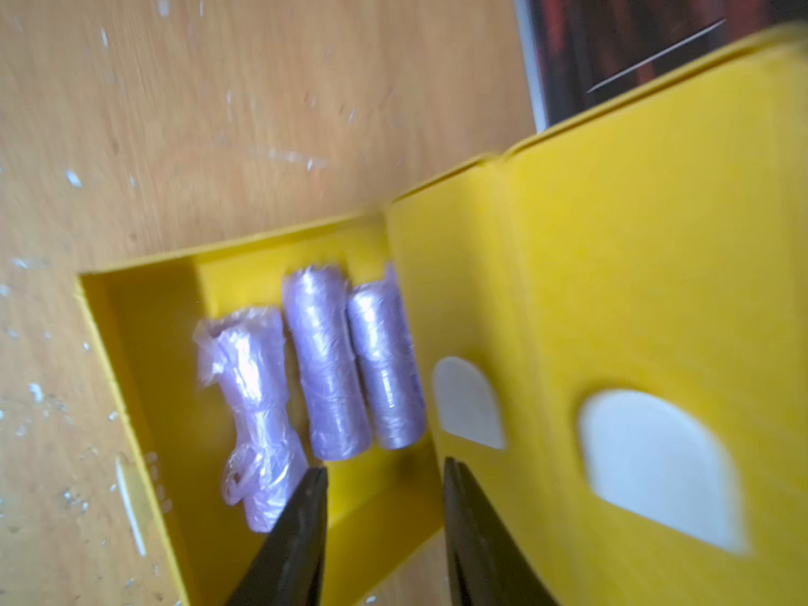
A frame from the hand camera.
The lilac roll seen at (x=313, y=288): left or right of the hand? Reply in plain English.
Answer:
Left, judging by the image.
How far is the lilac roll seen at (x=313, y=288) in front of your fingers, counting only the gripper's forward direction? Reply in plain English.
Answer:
Approximately 5.0 inches.
